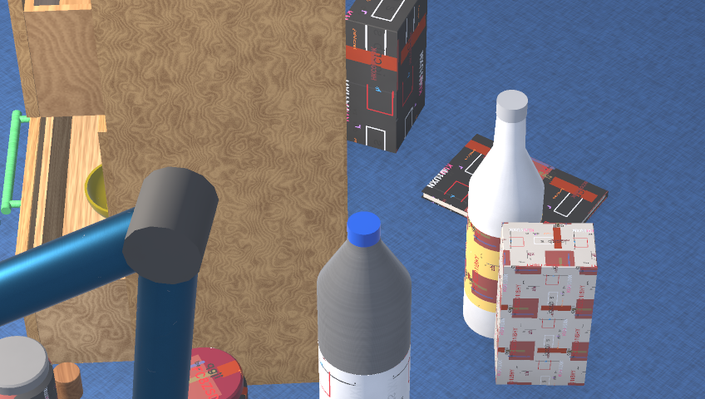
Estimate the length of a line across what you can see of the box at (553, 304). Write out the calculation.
Physical size: about 9.5 cm
Edges: (496, 300), (592, 307)
Apparent size = sqrt((592 - 496)^2 + (307 - 300)^2) = 96 px
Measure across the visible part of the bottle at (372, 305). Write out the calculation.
Physical size: about 8.6 cm
Edges: (317, 305), (411, 305)
Apparent size = 411 - 317 = 94 px
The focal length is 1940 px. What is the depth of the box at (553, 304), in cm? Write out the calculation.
Depth = focal length * physical size / apparent size = 1940 * 9.5 / 96 = 192.0 cm
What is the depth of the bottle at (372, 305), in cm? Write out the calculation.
Depth = focal length * physical size / apparent size = 1940 * 8.6 / 94 = 177.5 cm
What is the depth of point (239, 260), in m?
1.883
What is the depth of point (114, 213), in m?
1.864
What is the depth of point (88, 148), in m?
2.250
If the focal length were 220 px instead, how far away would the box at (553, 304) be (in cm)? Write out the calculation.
Depth = focal length * physical size / apparent size = 220 * 9.5 / 96 = 21.8 cm
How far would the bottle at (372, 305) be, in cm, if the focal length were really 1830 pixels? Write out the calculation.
Depth = focal length * physical size / apparent size = 1830 * 8.6 / 94 = 167.4 cm
